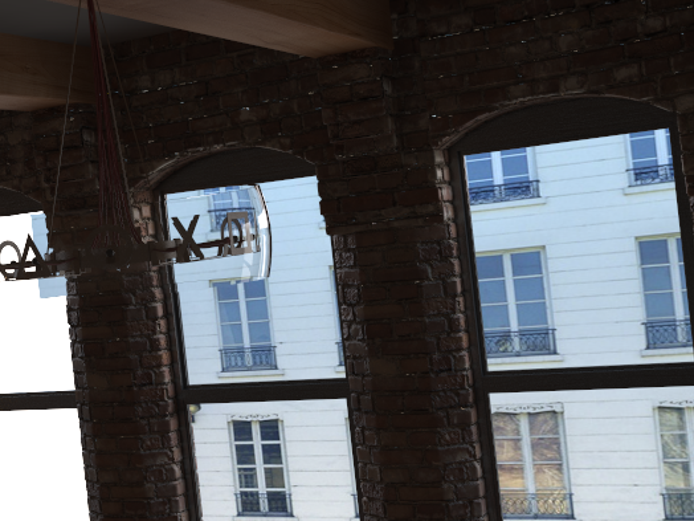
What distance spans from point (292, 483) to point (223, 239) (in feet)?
9.43

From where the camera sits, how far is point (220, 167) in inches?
214

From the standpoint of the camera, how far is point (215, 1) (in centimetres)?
344

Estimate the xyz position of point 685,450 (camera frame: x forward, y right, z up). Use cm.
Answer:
(478, 131, -74)

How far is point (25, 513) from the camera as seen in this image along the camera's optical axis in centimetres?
601

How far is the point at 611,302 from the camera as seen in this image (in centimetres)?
487

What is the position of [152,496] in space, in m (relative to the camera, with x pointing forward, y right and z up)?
(5.53, -0.92, -1.12)

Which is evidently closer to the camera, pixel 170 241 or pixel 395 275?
pixel 170 241

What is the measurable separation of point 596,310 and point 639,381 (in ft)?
1.05

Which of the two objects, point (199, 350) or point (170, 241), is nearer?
point (170, 241)

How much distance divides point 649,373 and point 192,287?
103 inches

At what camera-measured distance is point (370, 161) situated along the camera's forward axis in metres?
4.91

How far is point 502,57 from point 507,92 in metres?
0.14

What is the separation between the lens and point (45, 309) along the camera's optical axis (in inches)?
233

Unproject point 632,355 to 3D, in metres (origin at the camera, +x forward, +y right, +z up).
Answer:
(4.86, 1.13, -0.38)

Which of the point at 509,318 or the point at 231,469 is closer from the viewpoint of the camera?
the point at 509,318

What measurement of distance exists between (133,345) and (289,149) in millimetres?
1245

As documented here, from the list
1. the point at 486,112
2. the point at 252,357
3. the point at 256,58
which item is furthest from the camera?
the point at 252,357

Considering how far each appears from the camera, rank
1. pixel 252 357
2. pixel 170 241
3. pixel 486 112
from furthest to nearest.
pixel 252 357, pixel 486 112, pixel 170 241

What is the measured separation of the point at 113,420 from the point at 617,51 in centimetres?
284

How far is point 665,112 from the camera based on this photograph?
4.71 m

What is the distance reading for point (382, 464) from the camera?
5.07 metres

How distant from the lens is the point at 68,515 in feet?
19.4
